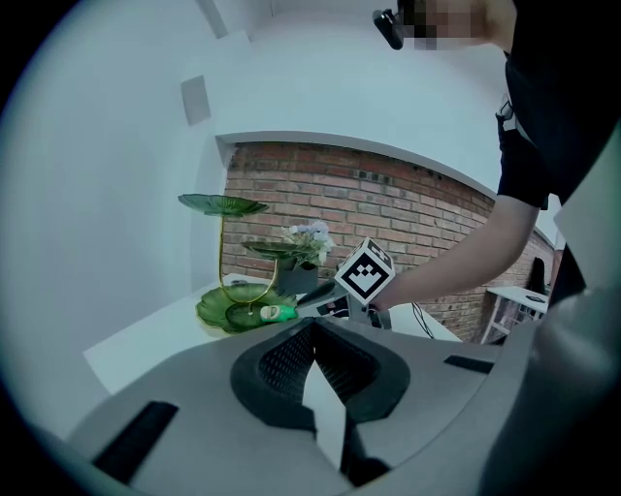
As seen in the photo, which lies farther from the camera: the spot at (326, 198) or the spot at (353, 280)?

spot at (326, 198)

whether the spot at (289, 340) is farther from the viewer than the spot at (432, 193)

No

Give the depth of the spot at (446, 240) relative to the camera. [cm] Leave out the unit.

70.9

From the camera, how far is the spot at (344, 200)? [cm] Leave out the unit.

70.2

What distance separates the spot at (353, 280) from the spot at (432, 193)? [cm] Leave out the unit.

88.1

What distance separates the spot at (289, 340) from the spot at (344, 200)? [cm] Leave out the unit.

71.2

